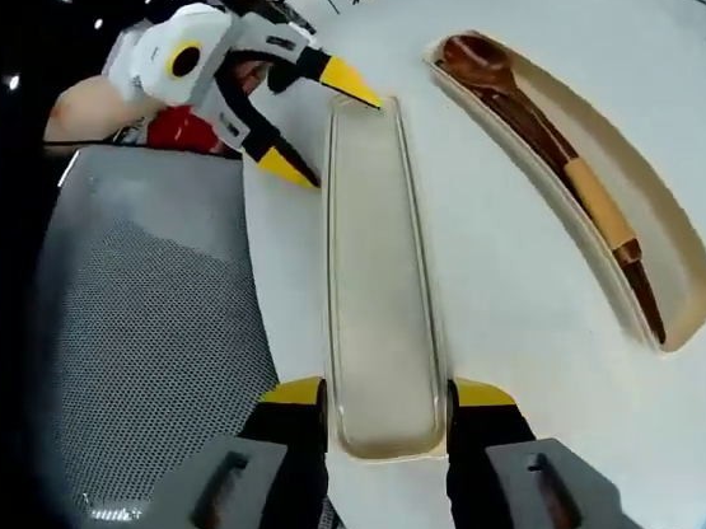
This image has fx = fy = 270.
I need to know: is the white table @ <520, 319> over 22cm from the camera? Yes or no?
=> No
I want the one farther from the camera, the spot at <490, 289> or the case lid @ <378, 282>. Reply in plain English.
=> My answer is the case lid @ <378, 282>.
the spot at <354, 214> further from lens than the spot at <484, 406>
Yes or no?
=> Yes
camera to the spot at <449, 349> distance pls
Reply in plain English.
=> Its depth is about 12.3cm.
nearer the camera? the spot at <330, 383> or the spot at <192, 434>
Reply in plain English.
=> The spot at <330, 383> is nearer the lens.
the depth at the spot at <548, 99>? Reply in plain English.
=> The camera is 10.2cm from the spot at <548, 99>.
Estimate the real-world distance between the case lid @ <378, 282> and the spot at <548, 99>. Reply in plain English.
=> ~14.8cm
How far would I have to move to get from the spot at <354, 214> to the white table @ <520, 319> in a straight line? Reply in plain English.
=> Somewhere around 10.7cm.
